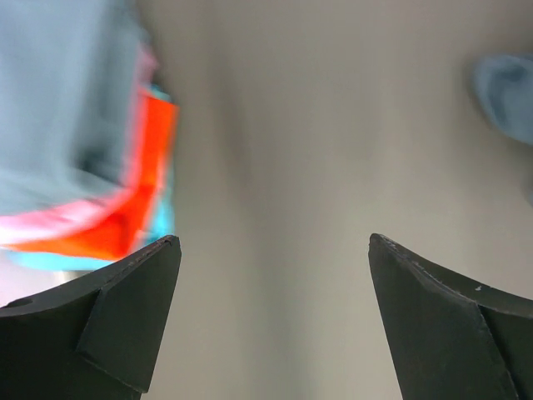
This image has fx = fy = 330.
**Can you tell how far the cloth at (x=502, y=77) is from the camera?**
From the look of it, the cloth at (x=502, y=77) is 10.9 inches from the camera.

**The cloth at (x=502, y=77), relative to the gripper: left side or right side?**
In this image, the cloth at (x=502, y=77) sits on the gripper's right.

